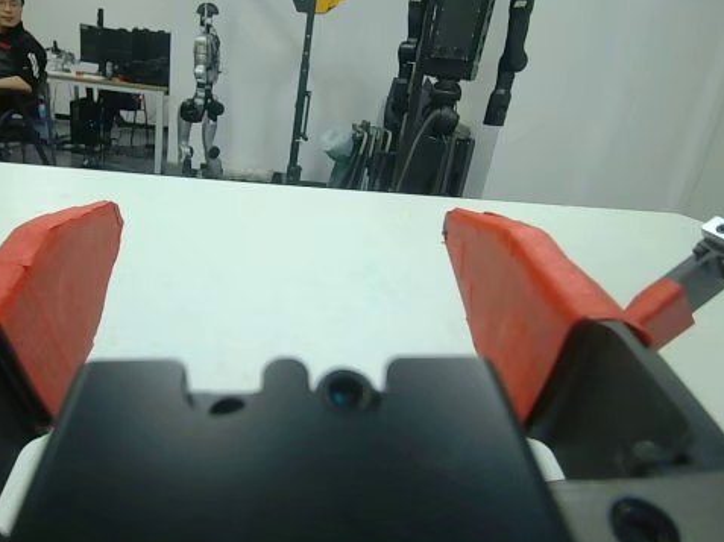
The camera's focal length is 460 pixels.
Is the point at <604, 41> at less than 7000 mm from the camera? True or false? True
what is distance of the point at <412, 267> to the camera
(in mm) Approximately 440 mm
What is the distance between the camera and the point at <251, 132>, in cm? Approximately 331.2 cm
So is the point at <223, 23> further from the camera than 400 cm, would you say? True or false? False
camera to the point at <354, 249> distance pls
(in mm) Approximately 461 mm
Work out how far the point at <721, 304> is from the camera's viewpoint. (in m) Approximately 0.482 m
